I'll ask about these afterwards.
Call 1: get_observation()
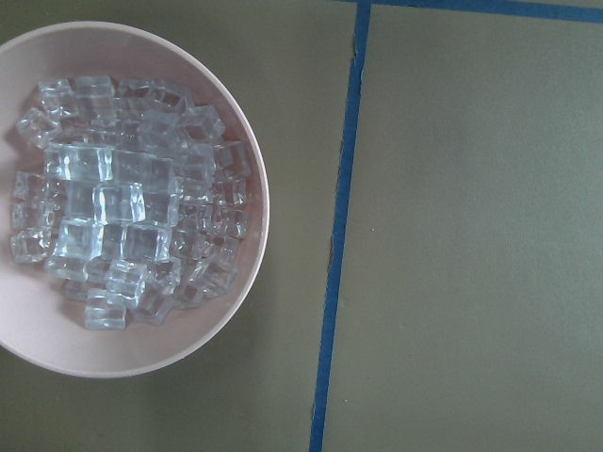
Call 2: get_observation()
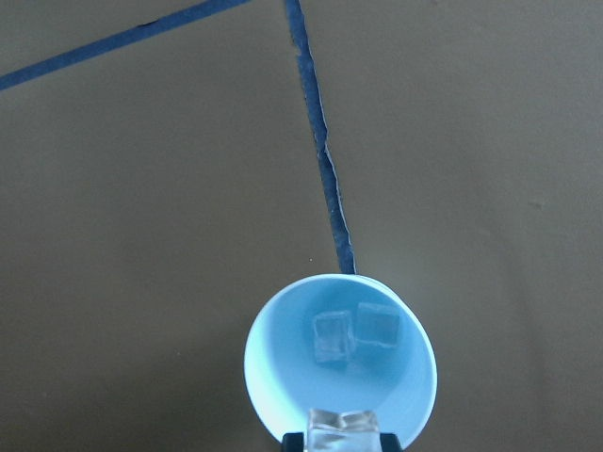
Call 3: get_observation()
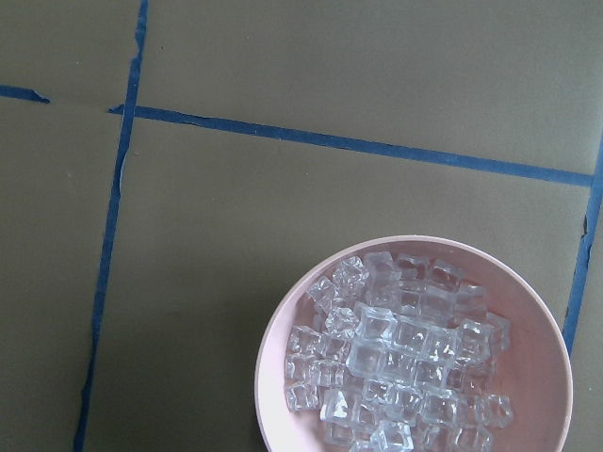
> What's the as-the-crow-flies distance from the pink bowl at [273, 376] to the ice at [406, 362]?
roughly 0.098 m
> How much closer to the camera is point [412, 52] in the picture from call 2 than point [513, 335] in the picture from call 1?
0.092 m
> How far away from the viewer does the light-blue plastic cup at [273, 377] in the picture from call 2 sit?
roughly 0.215 m
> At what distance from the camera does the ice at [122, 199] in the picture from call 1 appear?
roughly 0.284 m
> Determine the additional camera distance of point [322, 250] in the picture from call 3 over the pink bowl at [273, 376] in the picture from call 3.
roughly 0.063 m
